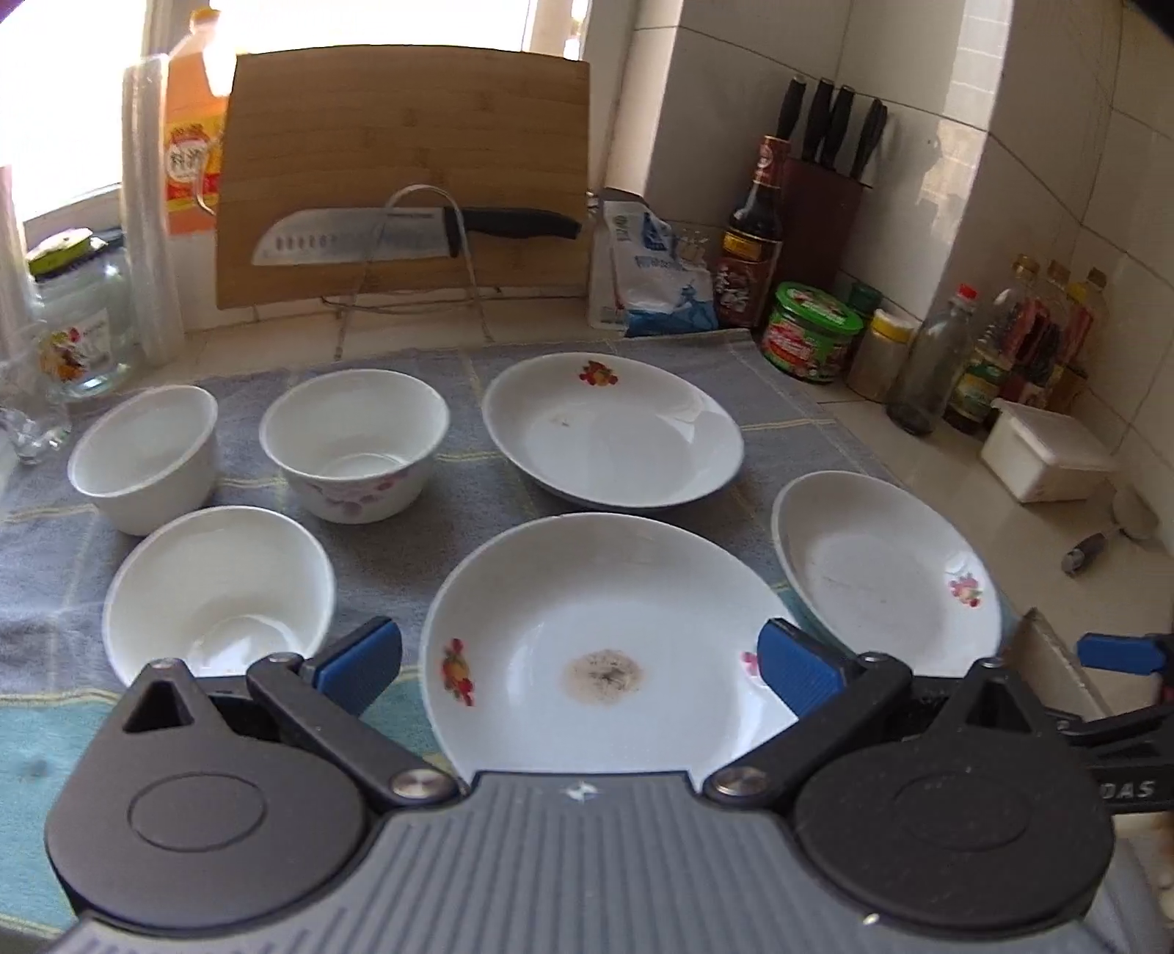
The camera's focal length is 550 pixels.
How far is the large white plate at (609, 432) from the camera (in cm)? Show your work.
Actual size ≈ 17.8 cm
Edges: (483, 404), (741, 462)
Size in pixels = √((741 − 483)² + (462 − 404)²) = 264 px
Depth = focal length × actual size / size in pixels = 550 × 17.8 / 264 = 37.1 cm
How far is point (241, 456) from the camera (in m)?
0.33
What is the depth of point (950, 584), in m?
0.33
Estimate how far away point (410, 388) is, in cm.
33.2
